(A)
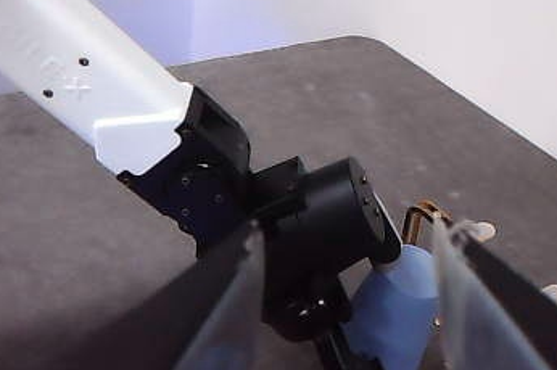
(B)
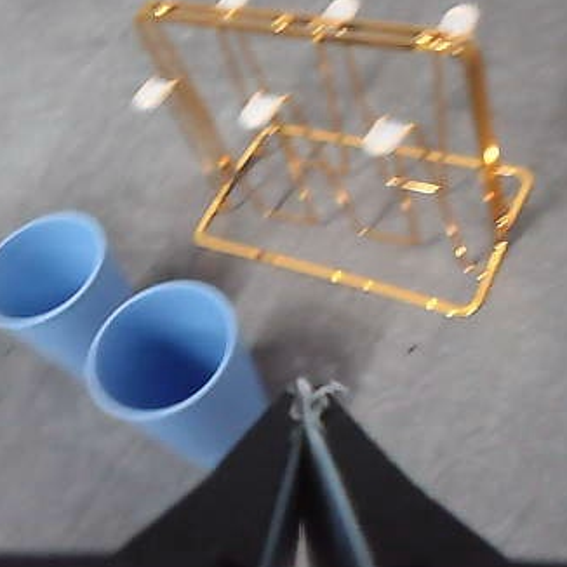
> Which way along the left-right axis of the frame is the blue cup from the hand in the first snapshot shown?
Right
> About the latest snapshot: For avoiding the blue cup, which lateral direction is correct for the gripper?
Right
